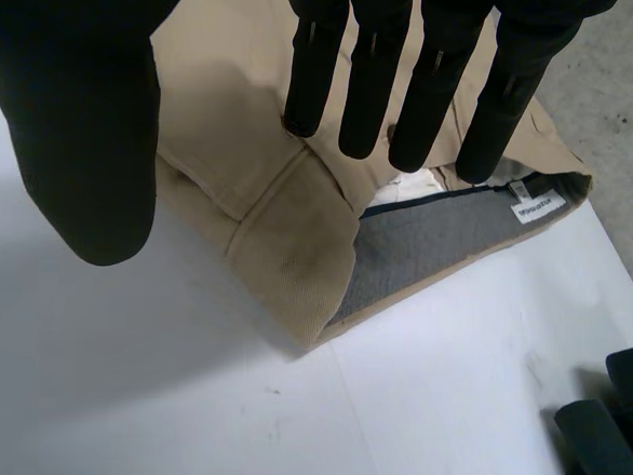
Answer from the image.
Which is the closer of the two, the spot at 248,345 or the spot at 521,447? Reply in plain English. Of the spot at 248,345 and the spot at 521,447, the camera is closer to the spot at 248,345.
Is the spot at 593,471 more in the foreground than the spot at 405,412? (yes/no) no
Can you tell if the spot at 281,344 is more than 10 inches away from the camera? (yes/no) no
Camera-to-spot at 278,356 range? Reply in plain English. The photo places the spot at 278,356 at a depth of 6.1 inches.
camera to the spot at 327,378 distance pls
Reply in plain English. The spot at 327,378 has a depth from the camera of 6.4 inches.
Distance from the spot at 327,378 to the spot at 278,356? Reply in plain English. A string stretched from the spot at 278,356 to the spot at 327,378 would measure 0.9 inches.
